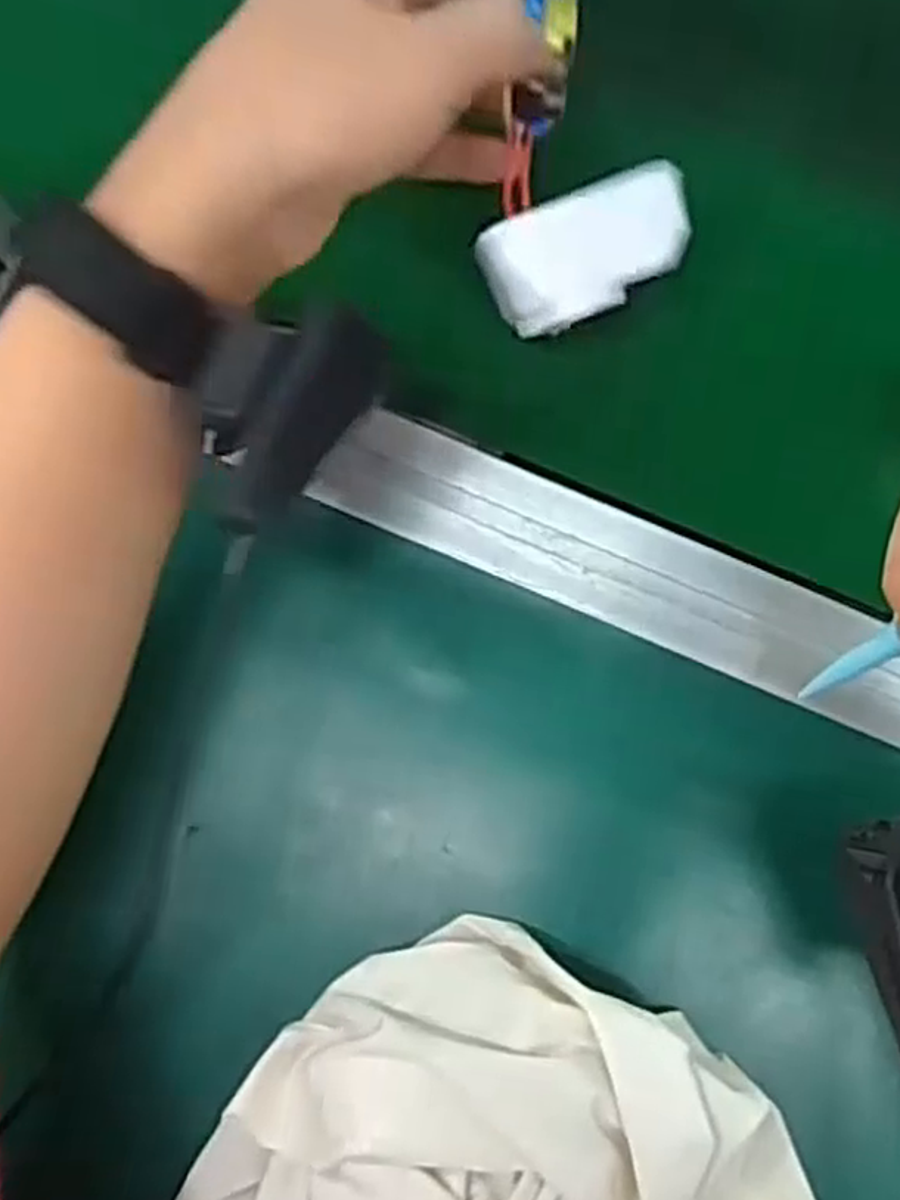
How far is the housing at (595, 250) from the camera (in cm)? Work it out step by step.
Edge pixels: (490, 295), (687, 207)
True span ≈ 7.2 cm
Apparent span = √((687 - 490)² + (295 - 207)²) = 216 px
Focal length ≈ 1040 px
Distance = focal length · true span / apparent span = 1040 · 7.2 / 216 = 34.7 cm
